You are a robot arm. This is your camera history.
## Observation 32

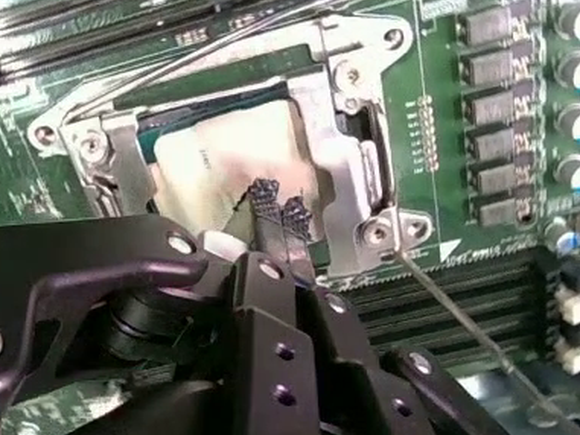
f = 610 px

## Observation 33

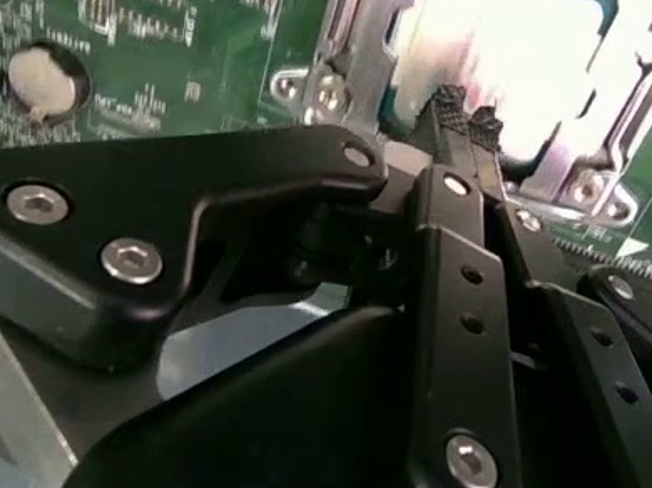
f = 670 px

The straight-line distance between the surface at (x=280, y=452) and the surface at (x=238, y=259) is 0.039 m.
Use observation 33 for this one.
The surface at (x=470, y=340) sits 0.079 m from the camera.
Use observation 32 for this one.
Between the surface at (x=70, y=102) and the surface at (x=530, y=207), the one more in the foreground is the surface at (x=70, y=102).
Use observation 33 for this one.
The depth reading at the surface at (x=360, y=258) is 0.114 m.
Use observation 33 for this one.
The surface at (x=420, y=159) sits 0.132 m from the camera.
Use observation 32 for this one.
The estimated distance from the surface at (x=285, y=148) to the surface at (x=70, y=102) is 0.057 m.
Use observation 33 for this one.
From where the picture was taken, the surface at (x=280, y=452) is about 0.066 m away.
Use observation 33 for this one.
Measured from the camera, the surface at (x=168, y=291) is 0.073 m away.
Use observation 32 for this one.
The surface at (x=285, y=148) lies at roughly 0.159 m from the camera.
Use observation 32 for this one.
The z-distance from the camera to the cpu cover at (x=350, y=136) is 0.169 m.
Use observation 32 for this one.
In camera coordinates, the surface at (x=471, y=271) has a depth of 0.191 m.
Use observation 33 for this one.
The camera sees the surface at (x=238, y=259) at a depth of 0.100 m.
